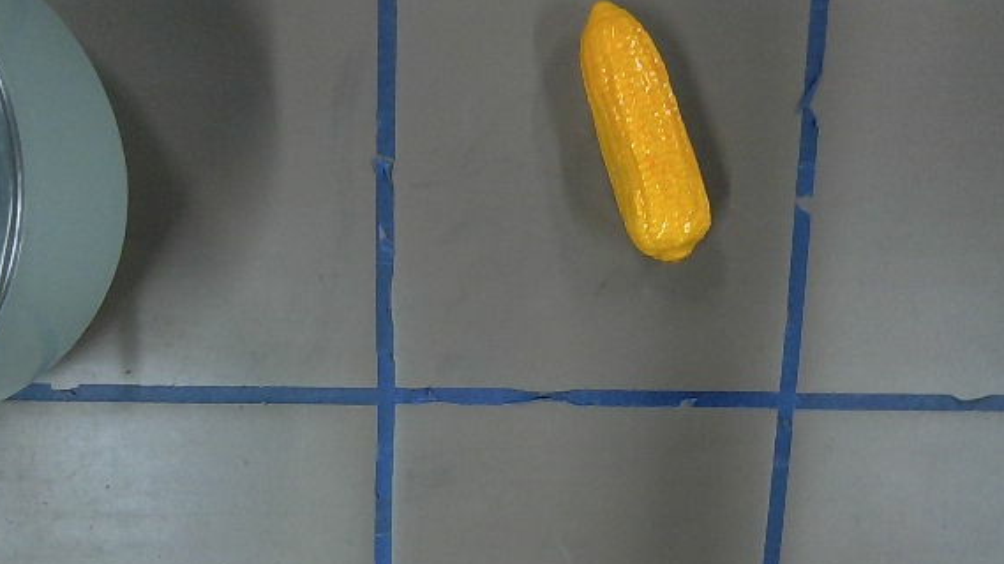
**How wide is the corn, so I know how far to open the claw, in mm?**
Just about 43 mm.

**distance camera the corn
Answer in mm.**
Around 417 mm.

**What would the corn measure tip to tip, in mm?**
I'd put the corn at 139 mm.

